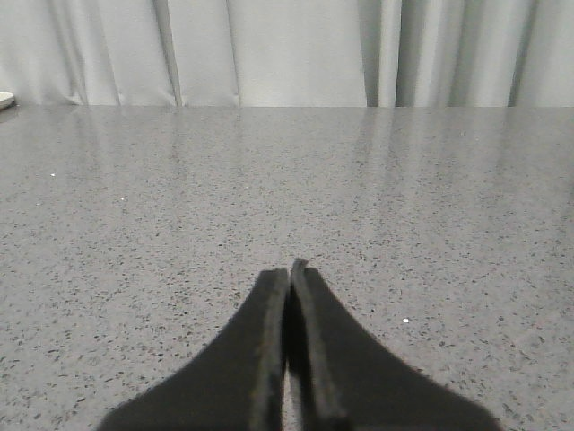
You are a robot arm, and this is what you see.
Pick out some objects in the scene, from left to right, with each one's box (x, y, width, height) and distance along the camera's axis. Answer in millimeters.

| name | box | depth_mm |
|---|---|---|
| white object | [0, 92, 14, 18] | 649 |
| white object | [0, 0, 574, 106] | 637 |

